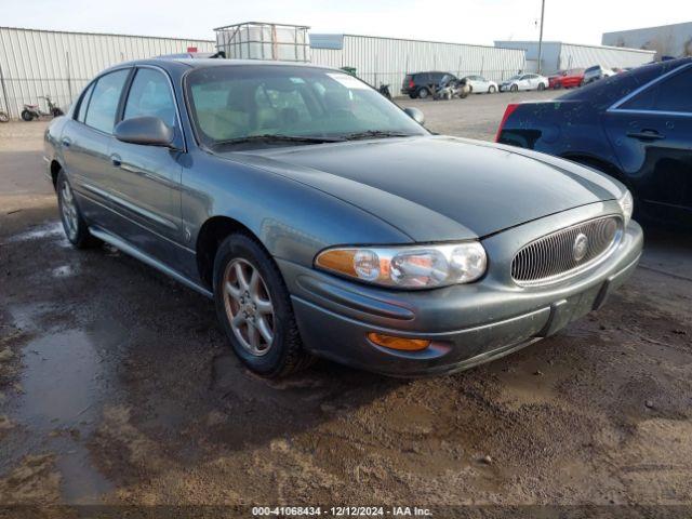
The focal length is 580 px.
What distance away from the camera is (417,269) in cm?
217

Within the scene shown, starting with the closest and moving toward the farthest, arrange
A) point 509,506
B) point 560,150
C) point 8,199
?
point 509,506 → point 560,150 → point 8,199

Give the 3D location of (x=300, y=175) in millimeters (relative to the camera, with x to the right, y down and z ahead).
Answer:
(-207, -378, 2631)

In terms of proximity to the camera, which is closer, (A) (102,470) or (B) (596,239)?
(A) (102,470)

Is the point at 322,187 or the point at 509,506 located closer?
the point at 509,506

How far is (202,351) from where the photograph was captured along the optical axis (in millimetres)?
3195

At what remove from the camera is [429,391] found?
2.75m

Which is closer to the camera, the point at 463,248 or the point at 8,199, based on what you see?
the point at 463,248

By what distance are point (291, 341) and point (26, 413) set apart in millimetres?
1257

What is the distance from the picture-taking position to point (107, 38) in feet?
86.1

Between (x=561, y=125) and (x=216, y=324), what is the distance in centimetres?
334

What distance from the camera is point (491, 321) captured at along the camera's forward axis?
7.30ft

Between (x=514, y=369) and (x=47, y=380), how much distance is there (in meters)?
2.36

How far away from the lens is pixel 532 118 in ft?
16.9

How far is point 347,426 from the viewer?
8.18ft

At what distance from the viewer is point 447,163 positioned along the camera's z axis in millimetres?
2977

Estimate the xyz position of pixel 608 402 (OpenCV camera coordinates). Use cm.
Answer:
(118, 65, 264)

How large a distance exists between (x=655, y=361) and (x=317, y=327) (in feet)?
6.03

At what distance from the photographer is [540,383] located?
111 inches

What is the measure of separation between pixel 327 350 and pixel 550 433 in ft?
3.24

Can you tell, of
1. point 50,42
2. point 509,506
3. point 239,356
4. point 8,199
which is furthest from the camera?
point 50,42

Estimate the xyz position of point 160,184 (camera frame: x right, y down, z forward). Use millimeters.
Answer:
(-1042, -422, 3281)

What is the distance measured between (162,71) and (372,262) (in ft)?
7.16
